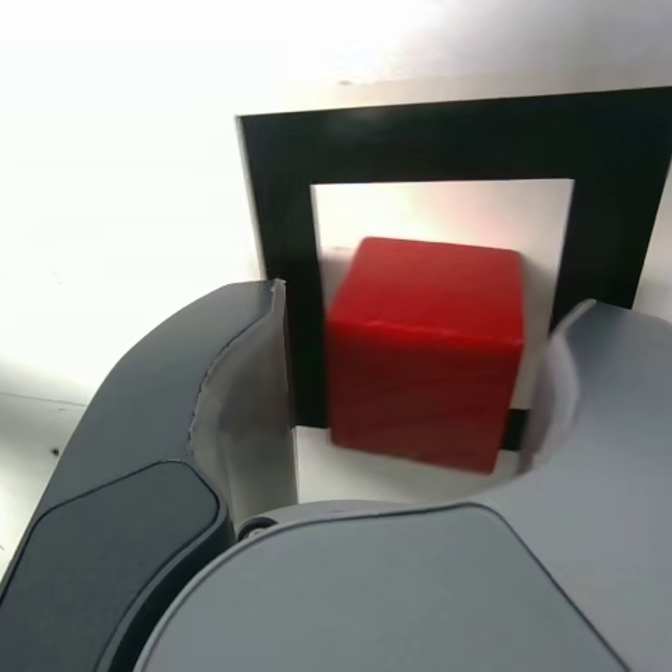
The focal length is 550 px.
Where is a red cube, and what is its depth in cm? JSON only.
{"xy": [424, 321], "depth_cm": 11.2}
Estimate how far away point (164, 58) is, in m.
0.14
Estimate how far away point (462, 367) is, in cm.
11.0
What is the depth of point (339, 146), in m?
0.14
